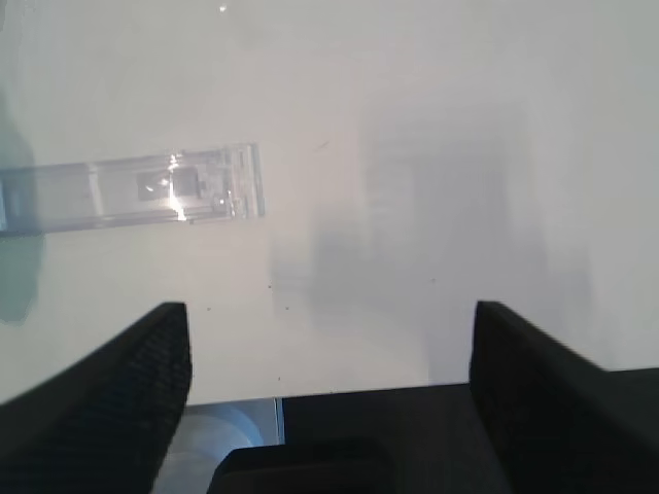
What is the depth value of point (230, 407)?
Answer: 29.5 cm
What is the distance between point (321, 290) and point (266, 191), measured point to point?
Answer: 6.0 cm
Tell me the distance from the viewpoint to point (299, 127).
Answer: 26.2 cm
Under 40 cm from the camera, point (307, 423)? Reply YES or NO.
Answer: YES
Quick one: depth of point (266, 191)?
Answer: 26.3 cm
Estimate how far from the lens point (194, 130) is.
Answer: 25.9 cm
